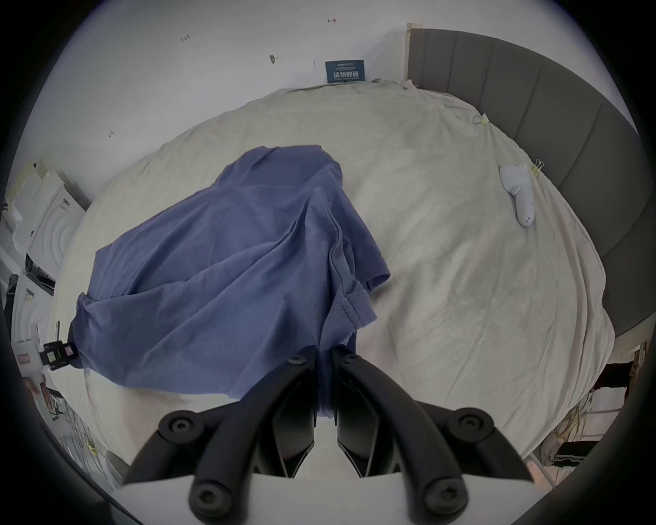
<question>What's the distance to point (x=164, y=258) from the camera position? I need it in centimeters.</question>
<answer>Around 20.9 centimeters</answer>
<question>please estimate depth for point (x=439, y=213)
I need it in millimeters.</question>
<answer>Around 209 millimeters</answer>
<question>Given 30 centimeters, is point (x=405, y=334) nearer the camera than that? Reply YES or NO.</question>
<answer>YES</answer>
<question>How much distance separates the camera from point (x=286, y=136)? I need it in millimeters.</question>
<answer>Around 330 millimeters</answer>
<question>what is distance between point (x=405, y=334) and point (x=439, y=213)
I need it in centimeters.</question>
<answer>Around 15.0 centimeters</answer>
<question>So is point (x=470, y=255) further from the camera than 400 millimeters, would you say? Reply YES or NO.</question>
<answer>NO</answer>
